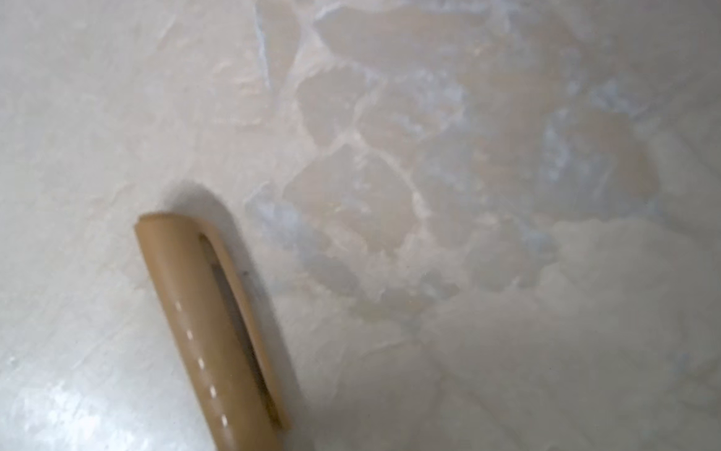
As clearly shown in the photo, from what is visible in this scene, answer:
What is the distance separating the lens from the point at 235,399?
83mm

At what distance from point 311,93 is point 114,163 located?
0.050 m

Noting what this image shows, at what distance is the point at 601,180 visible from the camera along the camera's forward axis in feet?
0.342

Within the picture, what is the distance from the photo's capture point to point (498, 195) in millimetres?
102

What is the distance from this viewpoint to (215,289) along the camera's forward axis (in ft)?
0.288

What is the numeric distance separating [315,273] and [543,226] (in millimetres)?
52

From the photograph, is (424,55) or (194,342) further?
(424,55)

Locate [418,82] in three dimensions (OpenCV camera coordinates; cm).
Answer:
(1.2, -3.0, 10.2)

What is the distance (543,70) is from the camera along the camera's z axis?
10.4 cm

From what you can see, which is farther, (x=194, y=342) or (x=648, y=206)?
(x=648, y=206)

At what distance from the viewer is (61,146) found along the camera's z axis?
0.309 ft

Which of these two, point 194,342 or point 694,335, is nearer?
point 194,342

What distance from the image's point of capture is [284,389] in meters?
0.095

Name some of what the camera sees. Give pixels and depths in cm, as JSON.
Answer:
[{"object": "capped bronze pen", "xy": [216, 345], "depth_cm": 8.3}]

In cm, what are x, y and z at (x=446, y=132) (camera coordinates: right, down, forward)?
(1.9, -1.9, 10.2)

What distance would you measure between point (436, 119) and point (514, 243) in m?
0.032

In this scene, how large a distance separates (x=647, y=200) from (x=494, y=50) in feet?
0.151

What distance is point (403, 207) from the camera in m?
0.100
